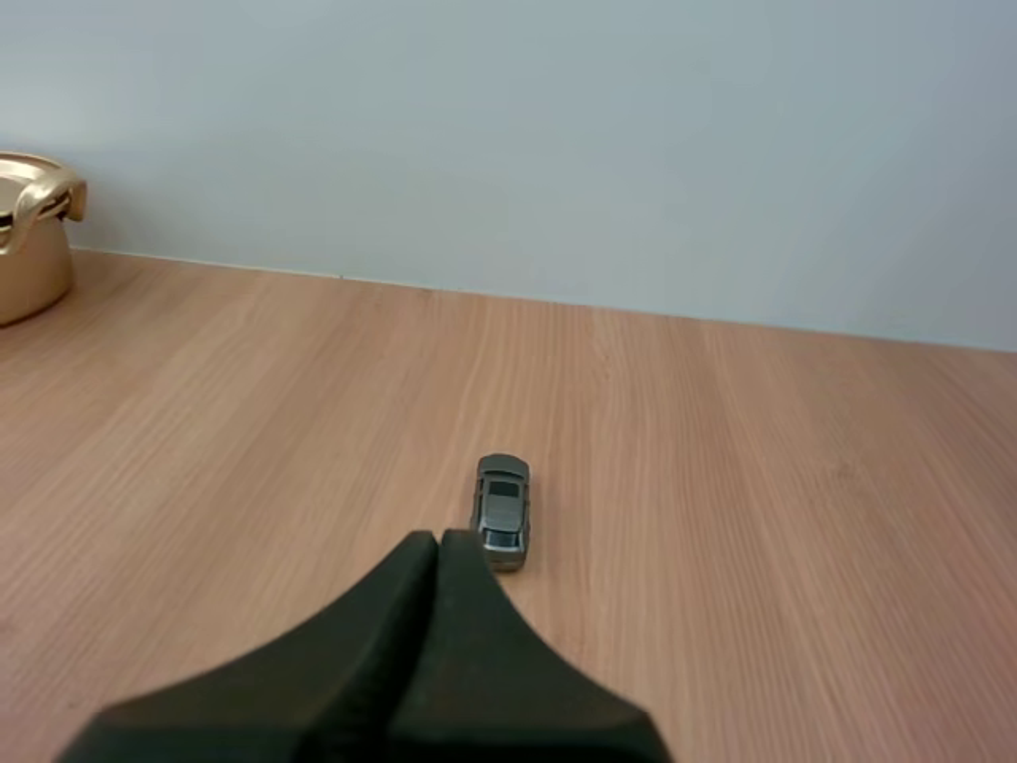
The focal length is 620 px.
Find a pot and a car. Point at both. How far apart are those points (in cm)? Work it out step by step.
Pot: at (40, 191), depth ~ 36.1 cm
Car: at (499, 520), depth ~ 26.7 cm
Offset across the image ~ 32.5 cm
Depth offset = 36.1 - 26.7 = 9.4 cm
Straight-line distance = sqrt(offset across the image**2 + depth offset**2) = sqrt(32.5**2 + 9.4**2) = 33.8 cm
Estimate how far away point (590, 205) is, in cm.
43.7
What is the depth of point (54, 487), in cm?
29.1
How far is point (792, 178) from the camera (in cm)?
41.1
